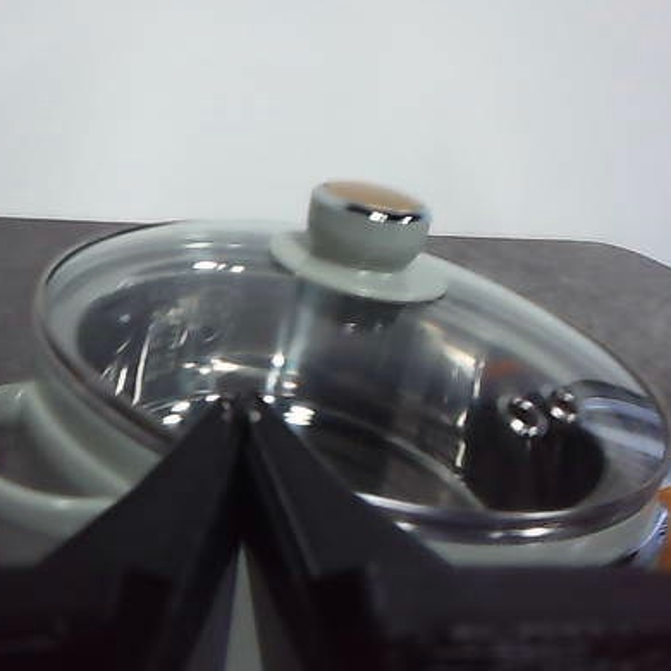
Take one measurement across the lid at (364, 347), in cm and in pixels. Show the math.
True span ≈ 24.2 cm
Edges: (69, 255), (668, 442)
Span in pixels = √((668 − 69)² + (442 − 255)²) = 628 px
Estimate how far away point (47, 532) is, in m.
0.22
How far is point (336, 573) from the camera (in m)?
0.07
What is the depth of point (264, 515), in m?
0.10
